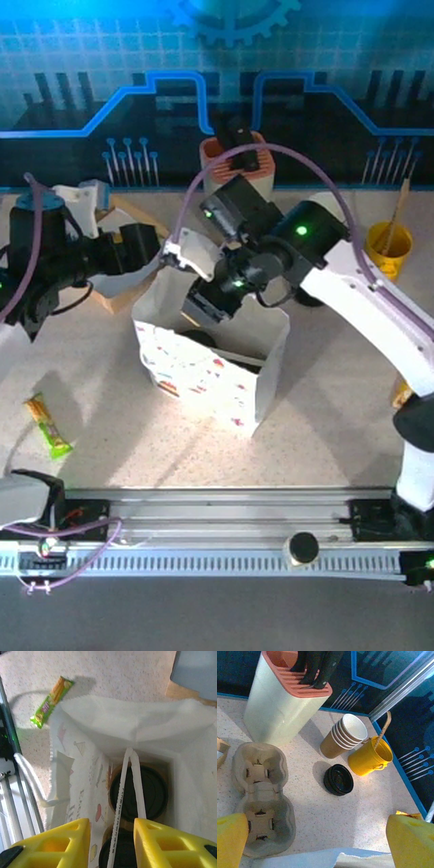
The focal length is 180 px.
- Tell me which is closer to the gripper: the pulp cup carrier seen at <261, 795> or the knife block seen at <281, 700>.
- The pulp cup carrier
